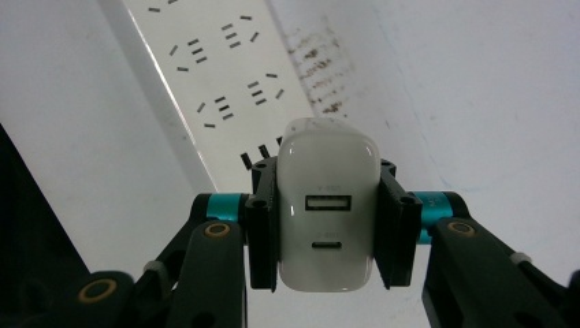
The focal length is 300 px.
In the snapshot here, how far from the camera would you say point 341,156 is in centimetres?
8.8

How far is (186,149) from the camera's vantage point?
0.235m

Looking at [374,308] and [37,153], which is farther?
[374,308]

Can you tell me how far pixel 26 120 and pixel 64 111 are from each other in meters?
0.029

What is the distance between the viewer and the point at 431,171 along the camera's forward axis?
0.255 m

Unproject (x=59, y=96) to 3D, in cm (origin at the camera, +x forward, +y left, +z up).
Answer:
(22.1, 17.2, 5.0)

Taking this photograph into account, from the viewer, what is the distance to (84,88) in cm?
22.1

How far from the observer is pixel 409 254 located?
82 mm

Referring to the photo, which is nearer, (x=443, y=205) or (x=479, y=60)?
(x=443, y=205)

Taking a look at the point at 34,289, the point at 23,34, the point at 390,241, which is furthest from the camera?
the point at 34,289

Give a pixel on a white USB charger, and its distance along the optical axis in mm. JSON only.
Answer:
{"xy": [328, 211], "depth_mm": 92}

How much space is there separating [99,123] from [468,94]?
29.7 cm

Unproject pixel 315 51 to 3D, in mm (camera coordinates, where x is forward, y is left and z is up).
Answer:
(235, -20, 89)

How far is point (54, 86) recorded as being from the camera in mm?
219

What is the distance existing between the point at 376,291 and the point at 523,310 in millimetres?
242

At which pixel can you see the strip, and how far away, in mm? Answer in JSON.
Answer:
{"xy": [220, 75], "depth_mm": 202}

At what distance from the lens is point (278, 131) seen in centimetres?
21.4

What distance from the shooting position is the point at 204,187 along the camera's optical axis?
0.801 ft

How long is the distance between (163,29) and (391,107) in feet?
0.589
